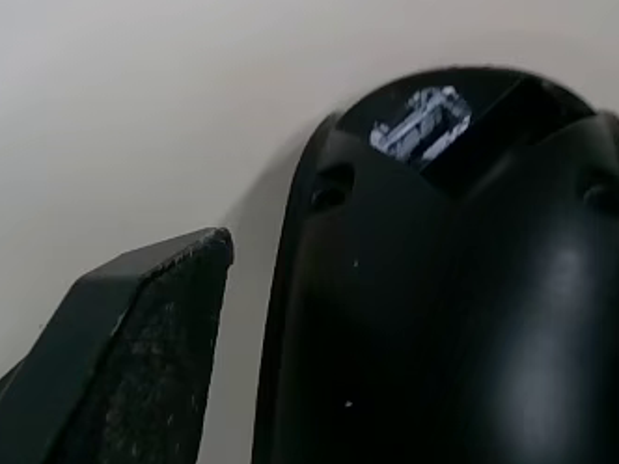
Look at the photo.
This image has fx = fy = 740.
**Can you tell how far the surface at x=461, y=379 is from the camera?**
Roughly 9.2 centimetres from the viewpoint.

**Guess how far the surface at x=219, y=191 is from the lens.**
About 14.4 centimetres.

**what depth is the surface at x=123, y=265 at**
I'd estimate 8.2 centimetres.

**Say which is more distant from the camera: the surface at x=204, y=254 or the surface at x=519, y=81.**
The surface at x=519, y=81.

**Tell me how far it is between the surface at x=519, y=81 and the surface at x=357, y=213.**
Looks like 3.8 centimetres.

**Estimate the distance between the camera and the surface at x=288, y=451.**
About 9.1 centimetres.

